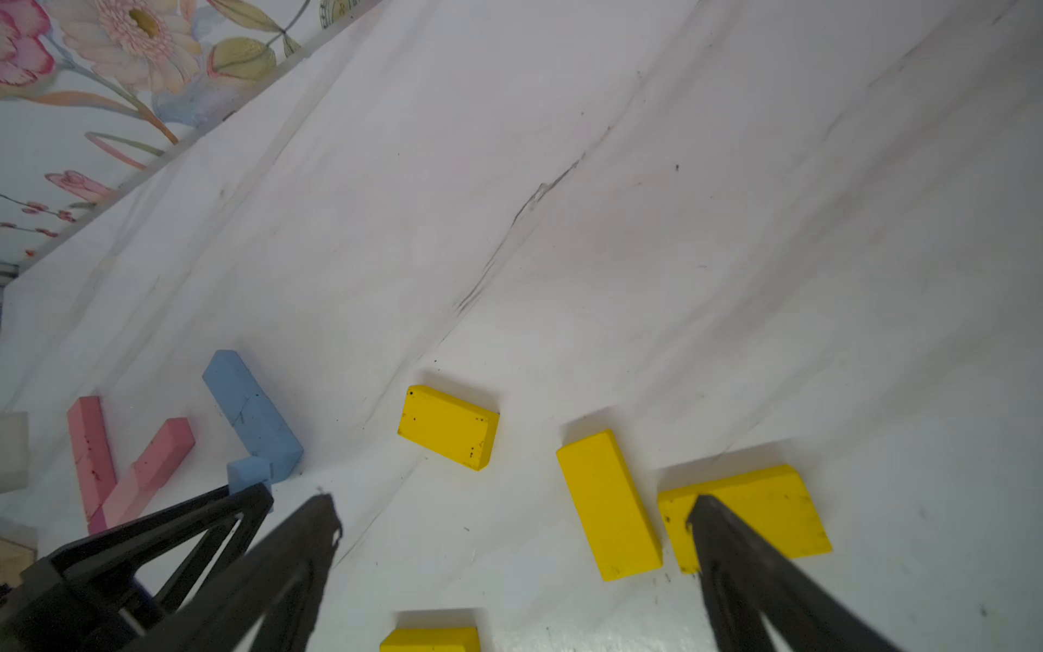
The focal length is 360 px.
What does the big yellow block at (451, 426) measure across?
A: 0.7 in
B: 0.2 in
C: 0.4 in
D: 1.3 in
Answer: D
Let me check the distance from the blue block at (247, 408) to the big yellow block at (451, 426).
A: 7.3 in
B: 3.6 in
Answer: A
